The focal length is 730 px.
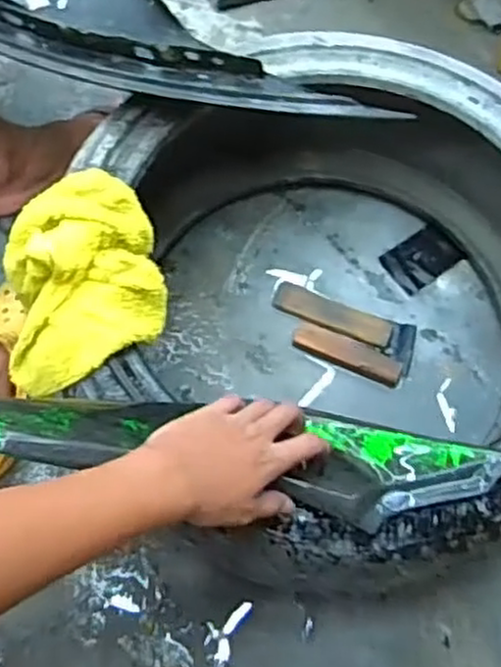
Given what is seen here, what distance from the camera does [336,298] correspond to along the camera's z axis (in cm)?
94.6

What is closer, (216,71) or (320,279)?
(216,71)

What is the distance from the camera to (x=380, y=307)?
3.083ft

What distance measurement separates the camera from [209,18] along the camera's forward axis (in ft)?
3.75

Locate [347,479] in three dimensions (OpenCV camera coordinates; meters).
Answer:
(0.078, 0.117, 0.592)

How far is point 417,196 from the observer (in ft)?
3.20

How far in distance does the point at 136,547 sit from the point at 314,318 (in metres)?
0.34

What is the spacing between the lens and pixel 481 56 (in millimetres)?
1097

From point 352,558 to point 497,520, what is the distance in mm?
125

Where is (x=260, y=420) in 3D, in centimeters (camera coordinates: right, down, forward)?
(0.8, 6.7, 56.4)

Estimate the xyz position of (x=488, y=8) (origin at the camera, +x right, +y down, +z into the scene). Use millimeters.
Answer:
(381, -521, 1140)

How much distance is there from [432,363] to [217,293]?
0.29 metres

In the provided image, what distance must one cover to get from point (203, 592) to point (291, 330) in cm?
32.3

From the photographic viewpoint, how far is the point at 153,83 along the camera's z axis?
723 mm

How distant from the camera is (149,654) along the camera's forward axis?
75.8cm

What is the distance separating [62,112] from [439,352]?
633 mm

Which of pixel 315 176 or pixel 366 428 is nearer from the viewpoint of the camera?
pixel 366 428

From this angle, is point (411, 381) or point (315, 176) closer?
point (411, 381)

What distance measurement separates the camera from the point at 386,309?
0.94 meters

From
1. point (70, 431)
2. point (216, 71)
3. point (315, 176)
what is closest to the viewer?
point (70, 431)

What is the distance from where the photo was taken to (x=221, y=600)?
30.58 inches

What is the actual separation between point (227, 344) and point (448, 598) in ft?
1.25

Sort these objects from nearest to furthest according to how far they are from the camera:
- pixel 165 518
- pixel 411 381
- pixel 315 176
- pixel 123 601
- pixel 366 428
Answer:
pixel 165 518, pixel 366 428, pixel 123 601, pixel 411 381, pixel 315 176
